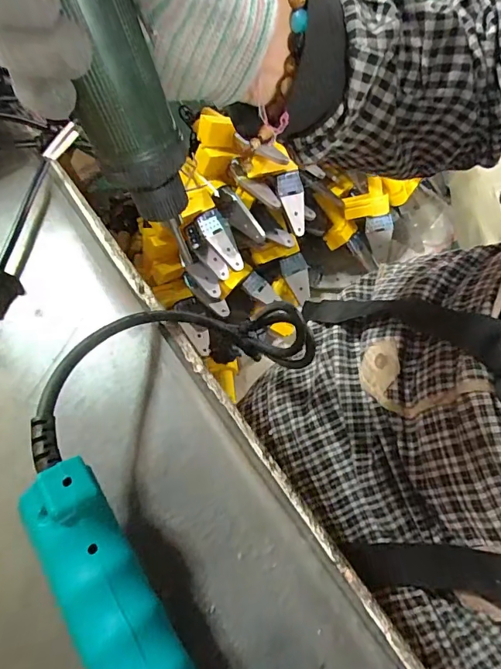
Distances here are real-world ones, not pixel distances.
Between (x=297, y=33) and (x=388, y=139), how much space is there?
87mm

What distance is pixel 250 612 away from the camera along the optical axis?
22.1 cm

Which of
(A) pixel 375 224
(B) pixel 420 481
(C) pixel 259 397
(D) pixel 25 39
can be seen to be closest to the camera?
(D) pixel 25 39

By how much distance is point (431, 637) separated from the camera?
0.341 meters

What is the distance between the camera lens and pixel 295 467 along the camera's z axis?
16.39 inches

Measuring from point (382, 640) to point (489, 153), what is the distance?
304mm

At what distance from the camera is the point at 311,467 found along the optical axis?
407 mm

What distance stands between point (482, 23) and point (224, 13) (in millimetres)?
177

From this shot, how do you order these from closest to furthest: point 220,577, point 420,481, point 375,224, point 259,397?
point 220,577 → point 420,481 → point 259,397 → point 375,224

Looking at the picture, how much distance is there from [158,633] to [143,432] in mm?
104

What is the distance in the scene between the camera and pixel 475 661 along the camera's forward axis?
1.099 ft

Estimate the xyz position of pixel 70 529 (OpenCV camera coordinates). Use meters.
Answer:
(-0.073, 0.079, 0.186)

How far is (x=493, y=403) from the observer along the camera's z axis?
0.279 m

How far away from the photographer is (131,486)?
24.8cm

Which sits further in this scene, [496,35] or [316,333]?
[316,333]

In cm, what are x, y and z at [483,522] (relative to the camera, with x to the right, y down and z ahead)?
(15.4, 12.3, 28.6)

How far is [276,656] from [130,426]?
13.7cm

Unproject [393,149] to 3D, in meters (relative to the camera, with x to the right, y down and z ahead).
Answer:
(0.089, -0.115, 0.258)

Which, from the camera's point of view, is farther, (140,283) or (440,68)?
(140,283)

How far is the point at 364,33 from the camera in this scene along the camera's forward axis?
201 mm

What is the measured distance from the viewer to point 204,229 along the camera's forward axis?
3.202ft

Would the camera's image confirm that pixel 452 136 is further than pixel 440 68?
Yes

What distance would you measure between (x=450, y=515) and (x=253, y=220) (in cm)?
82.5
